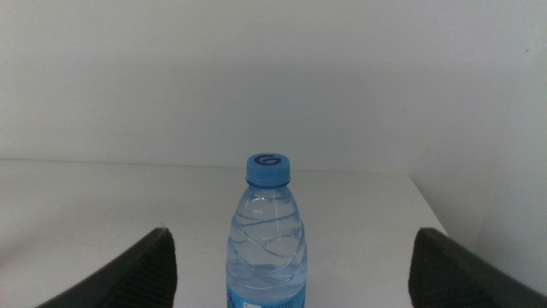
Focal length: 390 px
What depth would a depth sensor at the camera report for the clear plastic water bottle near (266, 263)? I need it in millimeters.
It's about 271 millimeters away.
